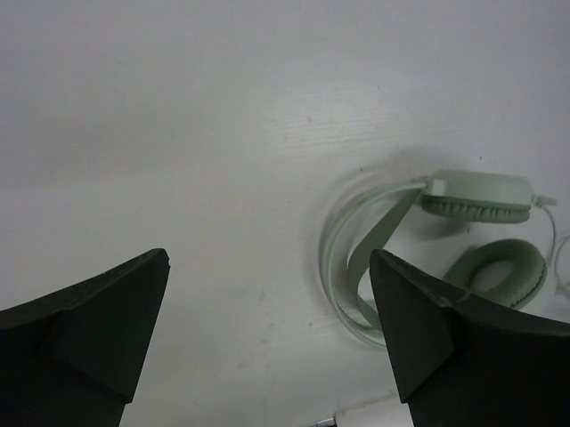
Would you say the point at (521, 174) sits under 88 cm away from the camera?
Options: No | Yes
Yes
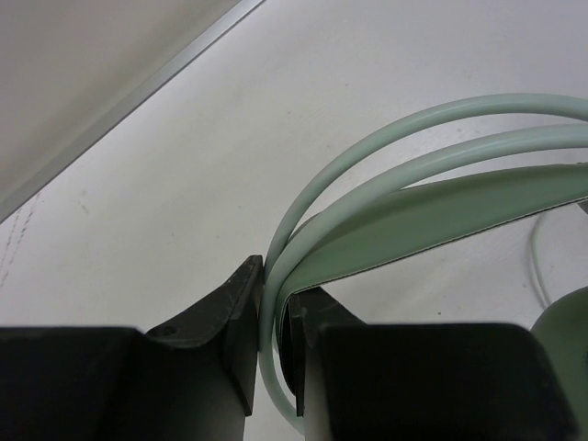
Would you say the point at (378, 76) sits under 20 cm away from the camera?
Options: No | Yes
No
